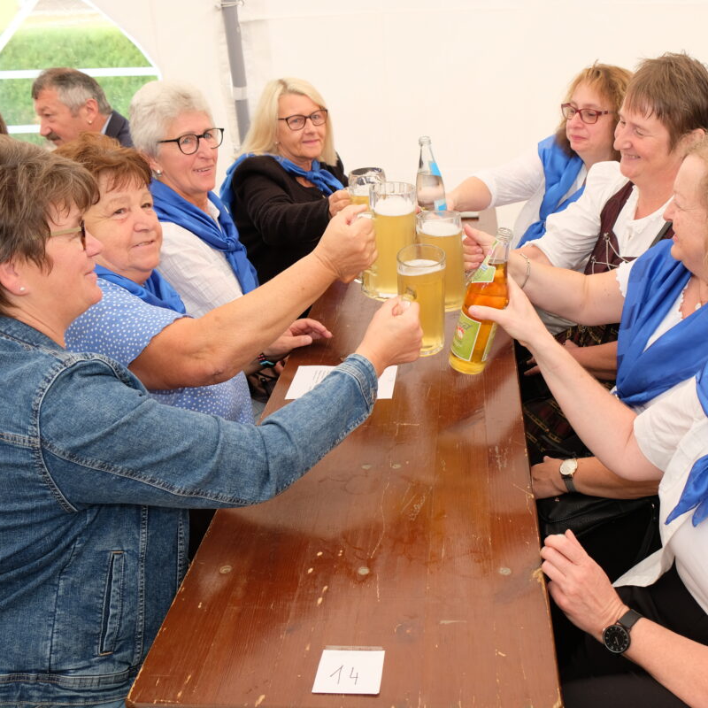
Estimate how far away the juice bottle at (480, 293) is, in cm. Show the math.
Opposite edges: (502, 230), (463, 374)
Actual span ≈ 26.5 cm
Apparent span = √((502 - 463)² + (374 - 230)²) = 149 px
Focal length ≈ 800 px
Distance = focal length × actual span / apparent span = 800 × 26.5 / 149 = 142.3 cm
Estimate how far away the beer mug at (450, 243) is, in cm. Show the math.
Opposite edges: (440, 211), (446, 312)
Actual span ≈ 18.3 cm
Apparent span = √((446 - 440)² + (312 - 211)²) = 101 px
Distance = focal length × actual span / apparent span = 800 × 18.3 / 101 = 145.0 cm
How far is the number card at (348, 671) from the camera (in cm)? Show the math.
Opposite edges: (316, 670), (383, 672)
Actual span ≈ 7.7 cm
Apparent span = √((383 - 316)² + (672 - 670)²) = 67 px
Distance = focal length × actual span / apparent span = 800 × 7.7 / 67 = 91.9 cm
